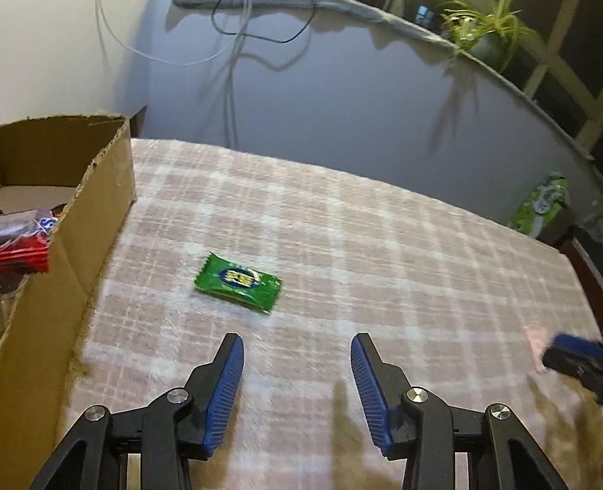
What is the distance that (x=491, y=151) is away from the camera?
645 mm

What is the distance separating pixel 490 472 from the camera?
0.043m

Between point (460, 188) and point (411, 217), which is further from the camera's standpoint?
point (460, 188)

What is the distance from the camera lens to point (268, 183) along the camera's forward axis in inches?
9.24

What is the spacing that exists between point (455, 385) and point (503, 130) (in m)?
0.745

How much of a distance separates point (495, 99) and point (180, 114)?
77.7cm

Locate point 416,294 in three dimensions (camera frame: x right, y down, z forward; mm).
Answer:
(84, 35, 198)

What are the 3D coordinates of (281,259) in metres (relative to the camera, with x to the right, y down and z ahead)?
(-0.013, 0.009, 0.186)

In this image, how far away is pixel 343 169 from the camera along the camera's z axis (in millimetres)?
715

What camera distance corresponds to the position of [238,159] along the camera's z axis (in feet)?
0.810

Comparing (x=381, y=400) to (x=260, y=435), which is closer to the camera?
(x=381, y=400)

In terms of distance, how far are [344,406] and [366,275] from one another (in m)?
0.093

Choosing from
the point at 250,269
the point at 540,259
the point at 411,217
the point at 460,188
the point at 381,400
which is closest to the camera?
the point at 381,400

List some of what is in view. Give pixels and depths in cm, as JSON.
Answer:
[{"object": "cardboard box", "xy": [68, 255], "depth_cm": 9.6}, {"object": "green candy packet", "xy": [237, 282], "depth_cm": 15.8}]

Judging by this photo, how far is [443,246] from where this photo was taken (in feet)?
0.806

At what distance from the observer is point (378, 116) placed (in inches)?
23.98

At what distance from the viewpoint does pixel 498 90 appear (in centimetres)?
52.0

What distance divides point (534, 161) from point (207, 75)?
925 mm
